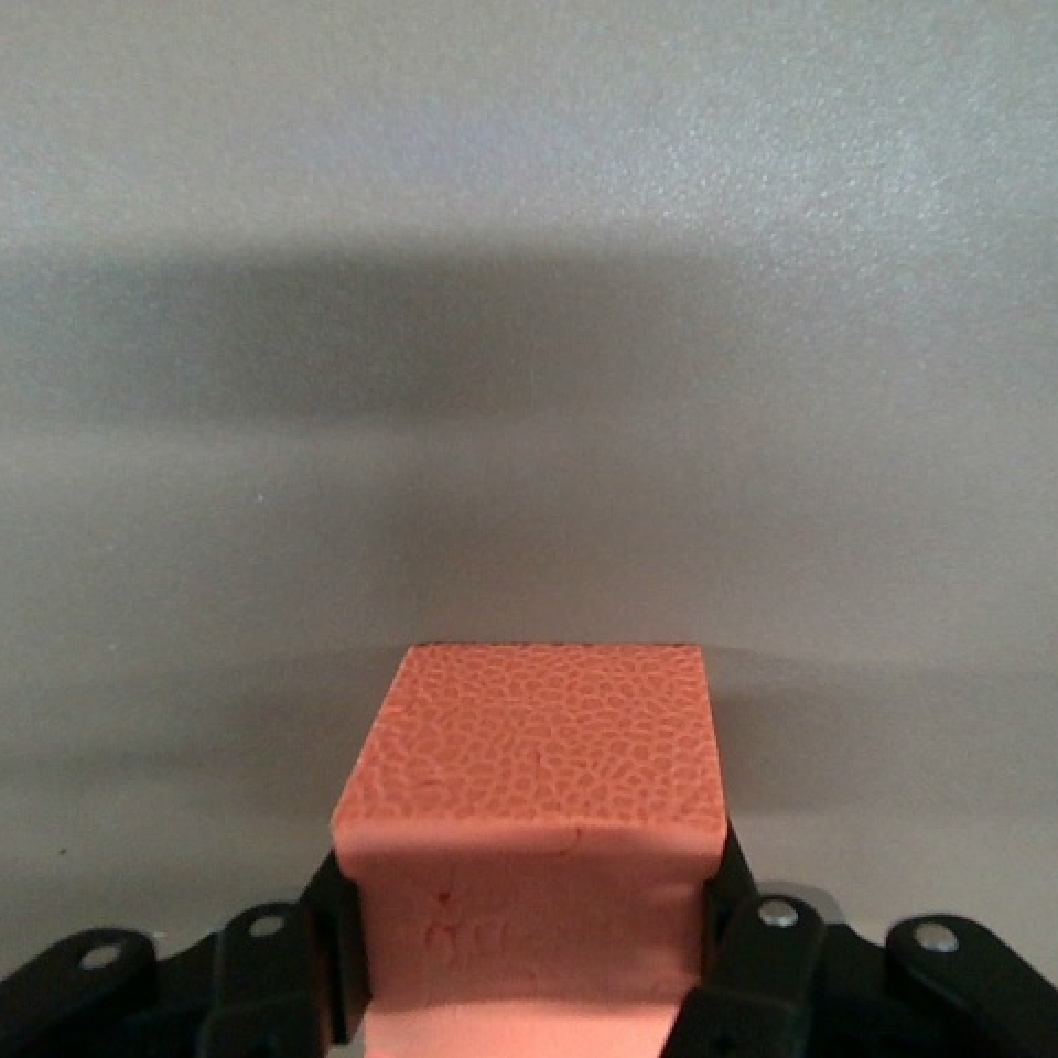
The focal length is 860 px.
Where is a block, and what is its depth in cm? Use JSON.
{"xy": [530, 827], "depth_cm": 12.0}
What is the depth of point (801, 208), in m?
0.146
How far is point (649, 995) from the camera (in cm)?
12.6
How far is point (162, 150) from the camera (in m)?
0.145
